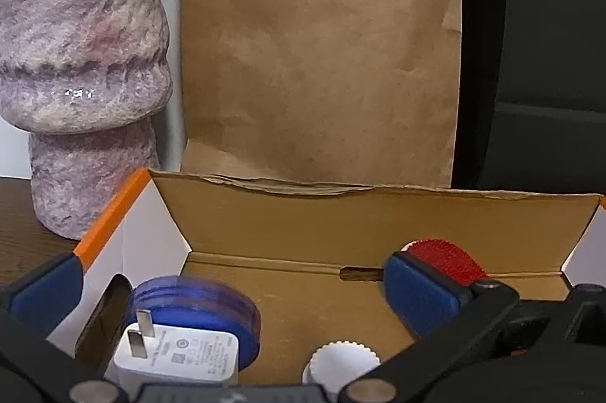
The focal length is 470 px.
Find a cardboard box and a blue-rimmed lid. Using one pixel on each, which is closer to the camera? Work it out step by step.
Cardboard box: pixel (309, 252), depth ≈ 30.8 cm
Blue-rimmed lid: pixel (175, 301), depth ≈ 19.5 cm
Depths: 19.5 < 30.8
Closer to the camera: blue-rimmed lid
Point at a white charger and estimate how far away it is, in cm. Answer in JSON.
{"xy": [150, 352], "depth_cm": 17.9}
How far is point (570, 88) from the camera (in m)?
0.252
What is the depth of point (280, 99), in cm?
32.8
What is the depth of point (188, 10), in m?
0.342
